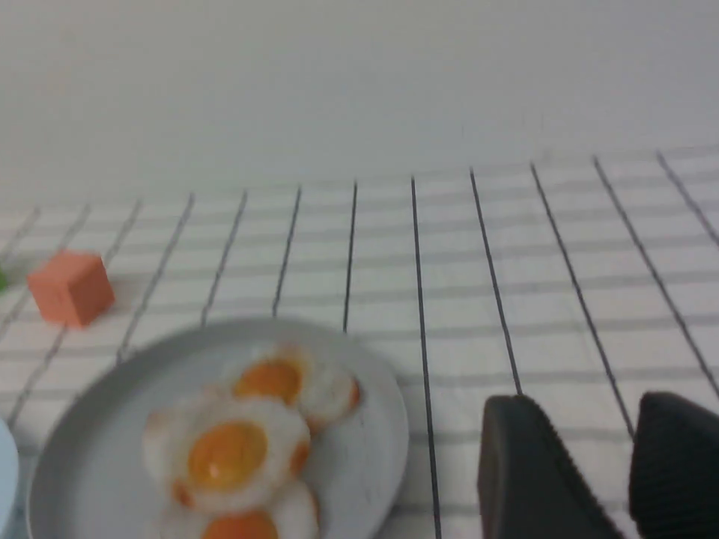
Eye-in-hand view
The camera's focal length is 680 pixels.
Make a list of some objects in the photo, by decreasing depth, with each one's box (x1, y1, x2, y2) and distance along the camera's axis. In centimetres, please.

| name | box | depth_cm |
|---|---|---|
| red cube | [27, 250, 115, 329] | 45.9 |
| fried egg | [227, 344, 360, 433] | 37.0 |
| gray plate | [27, 318, 409, 539] | 35.2 |
| fried egg | [142, 389, 310, 514] | 33.5 |

